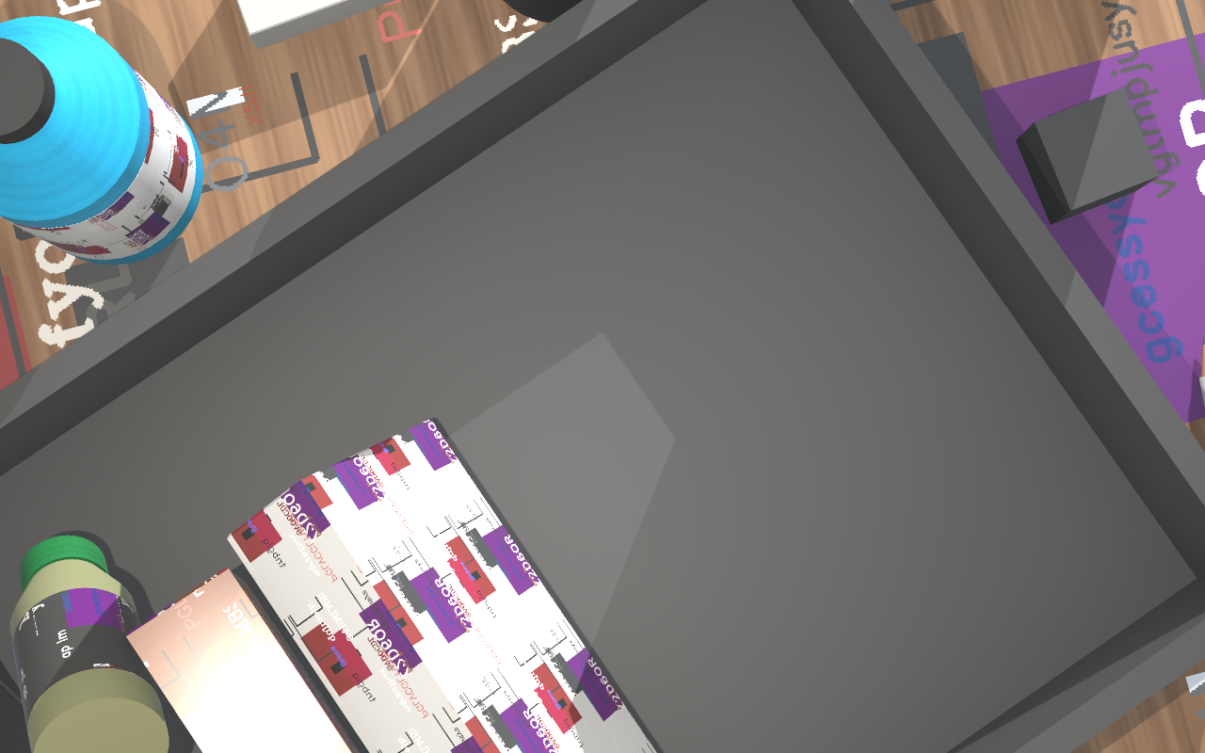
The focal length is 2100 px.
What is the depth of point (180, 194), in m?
0.752
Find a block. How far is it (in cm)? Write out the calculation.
Position in the image: (1086, 156)
Opposite edges: (1032, 178), (1141, 133)
Size in pixels = √((1141 − 1032)² + (178 − 133)²) = 118 px
True size ≈ 4.3 cm
Depth = focal length × true size ÷ size in pixels = 2100 × 4.3 ÷ 118 = 76.5 cm
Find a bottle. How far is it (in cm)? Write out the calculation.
Position in the image: (81, 656)
Opposite edges: (15, 661), (128, 641)
Size in pixels = √((128 − 15)² + (661 − 641)²) = 115 px
True size ≈ 3.8 cm
Depth = focal length × true size ÷ size in pixels = 2100 × 3.8 ÷ 115 = 69.4 cm
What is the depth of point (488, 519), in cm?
74.8
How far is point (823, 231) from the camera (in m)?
0.780
